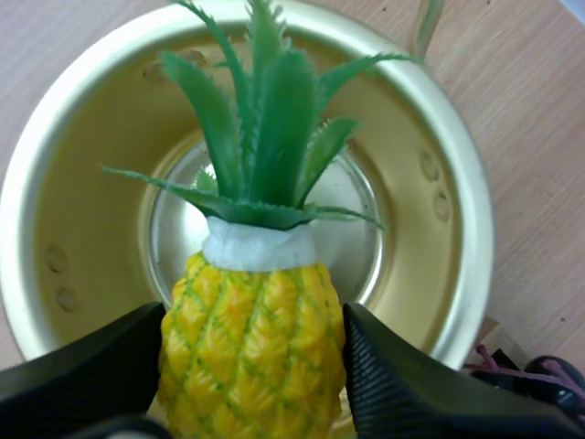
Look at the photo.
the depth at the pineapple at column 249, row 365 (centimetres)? 8.3cm
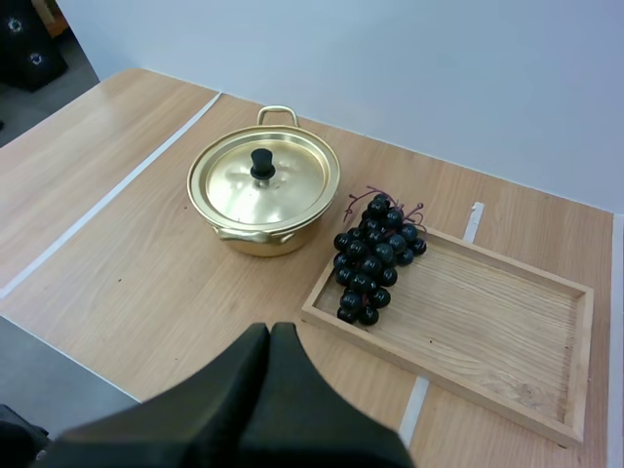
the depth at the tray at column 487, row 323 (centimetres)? 38.3cm
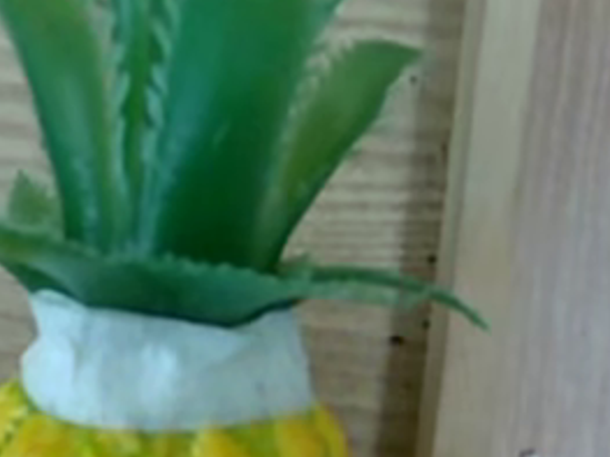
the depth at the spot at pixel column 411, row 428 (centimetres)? 14.4cm
